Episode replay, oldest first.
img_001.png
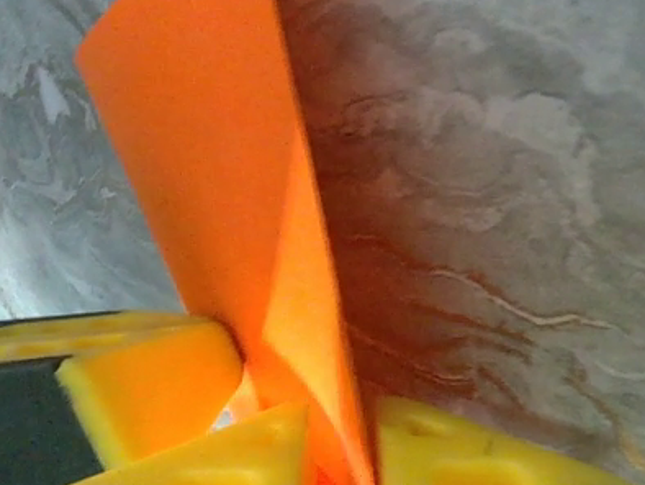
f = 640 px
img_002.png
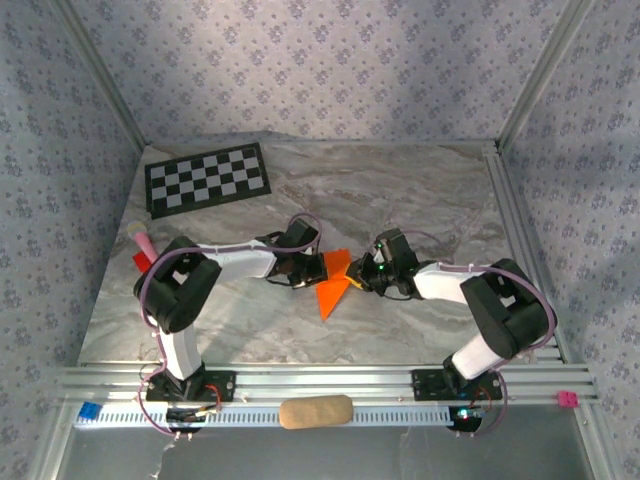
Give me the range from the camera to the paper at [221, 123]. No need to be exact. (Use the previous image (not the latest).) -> roughly 12 centimetres
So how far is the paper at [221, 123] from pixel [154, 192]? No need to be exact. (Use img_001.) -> roughly 4 centimetres
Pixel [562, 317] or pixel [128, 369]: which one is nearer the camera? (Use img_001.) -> pixel [562, 317]
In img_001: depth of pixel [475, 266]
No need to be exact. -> roughly 9 centimetres
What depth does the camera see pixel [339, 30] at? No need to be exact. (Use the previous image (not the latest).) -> roughly 9 centimetres
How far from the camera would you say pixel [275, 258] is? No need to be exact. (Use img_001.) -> roughly 12 centimetres
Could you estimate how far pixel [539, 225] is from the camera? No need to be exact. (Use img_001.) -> roughly 8 centimetres
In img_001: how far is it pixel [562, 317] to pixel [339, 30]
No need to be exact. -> roughly 5 centimetres
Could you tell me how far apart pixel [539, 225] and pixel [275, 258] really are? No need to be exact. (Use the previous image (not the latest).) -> roughly 6 centimetres
